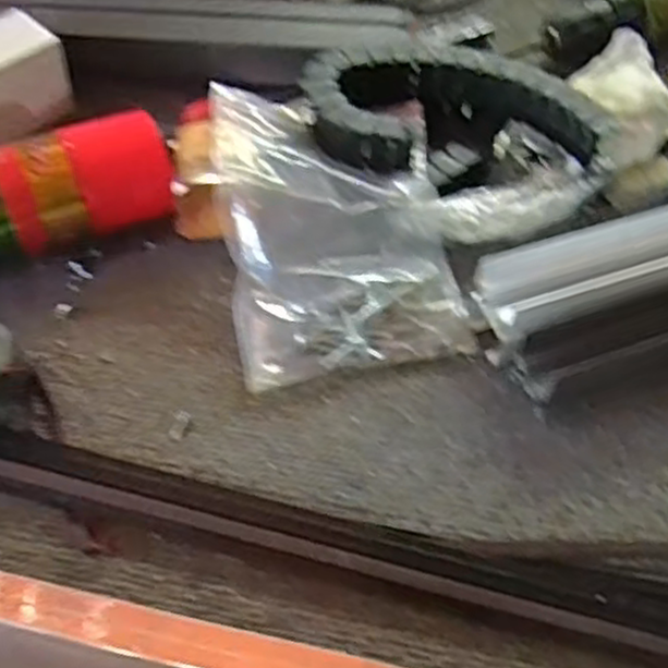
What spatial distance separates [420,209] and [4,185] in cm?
24.5

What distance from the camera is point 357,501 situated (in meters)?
0.440

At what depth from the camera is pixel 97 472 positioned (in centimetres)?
44.2

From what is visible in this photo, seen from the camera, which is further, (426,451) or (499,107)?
(499,107)

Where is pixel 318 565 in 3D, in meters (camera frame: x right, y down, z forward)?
(-0.008, 0.115, 0.424)

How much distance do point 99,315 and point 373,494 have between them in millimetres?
197

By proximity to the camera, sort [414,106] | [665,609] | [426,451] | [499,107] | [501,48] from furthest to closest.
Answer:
1. [501,48]
2. [499,107]
3. [414,106]
4. [426,451]
5. [665,609]

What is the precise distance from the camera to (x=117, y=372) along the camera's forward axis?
0.480 m

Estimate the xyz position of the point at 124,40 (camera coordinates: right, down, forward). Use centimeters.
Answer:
(-14.3, -20.1, 57.2)

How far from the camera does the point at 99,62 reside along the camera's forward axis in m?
0.582

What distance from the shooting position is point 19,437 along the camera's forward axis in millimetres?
450

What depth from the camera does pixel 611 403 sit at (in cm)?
48.6

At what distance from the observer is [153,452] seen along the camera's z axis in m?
0.448

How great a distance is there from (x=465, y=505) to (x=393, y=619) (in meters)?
0.070

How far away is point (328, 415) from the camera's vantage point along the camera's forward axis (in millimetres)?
467

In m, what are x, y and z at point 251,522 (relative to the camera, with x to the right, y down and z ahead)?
(-0.042, 0.096, 0.433)

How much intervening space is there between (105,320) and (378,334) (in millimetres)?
163

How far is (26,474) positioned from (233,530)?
11.4cm

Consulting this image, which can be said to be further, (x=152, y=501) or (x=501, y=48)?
(x=501, y=48)

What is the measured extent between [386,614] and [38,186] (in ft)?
0.983

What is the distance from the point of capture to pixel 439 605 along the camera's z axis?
413mm

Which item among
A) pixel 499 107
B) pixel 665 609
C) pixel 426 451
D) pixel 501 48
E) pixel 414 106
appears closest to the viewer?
pixel 665 609
